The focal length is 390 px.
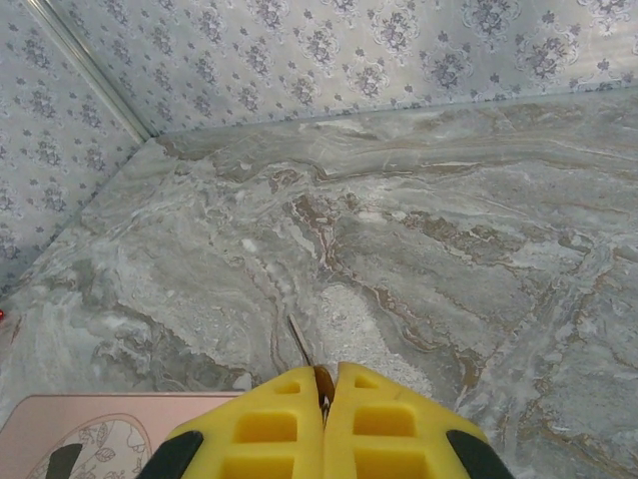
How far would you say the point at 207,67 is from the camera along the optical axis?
0.656 meters

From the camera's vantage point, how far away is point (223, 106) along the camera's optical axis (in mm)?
711

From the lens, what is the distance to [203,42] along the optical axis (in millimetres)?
619

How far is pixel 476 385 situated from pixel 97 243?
59.3 centimetres

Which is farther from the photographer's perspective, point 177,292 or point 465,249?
point 177,292

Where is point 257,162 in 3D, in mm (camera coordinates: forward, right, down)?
(606, -95, -119)

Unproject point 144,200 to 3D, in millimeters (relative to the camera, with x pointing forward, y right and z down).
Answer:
(661, -295, -65)

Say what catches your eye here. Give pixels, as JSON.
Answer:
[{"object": "key", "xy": [299, 343]}]

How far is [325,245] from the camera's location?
43.8cm

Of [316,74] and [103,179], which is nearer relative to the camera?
[316,74]

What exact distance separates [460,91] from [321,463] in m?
0.535

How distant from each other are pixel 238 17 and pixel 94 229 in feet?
1.362

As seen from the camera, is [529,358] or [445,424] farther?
[529,358]

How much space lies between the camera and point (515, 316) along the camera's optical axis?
1.021ft

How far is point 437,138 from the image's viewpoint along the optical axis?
48.7 cm

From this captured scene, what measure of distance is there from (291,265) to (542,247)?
24.7 cm

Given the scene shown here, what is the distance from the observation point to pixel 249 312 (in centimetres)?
41.6

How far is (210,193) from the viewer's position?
23.52 inches
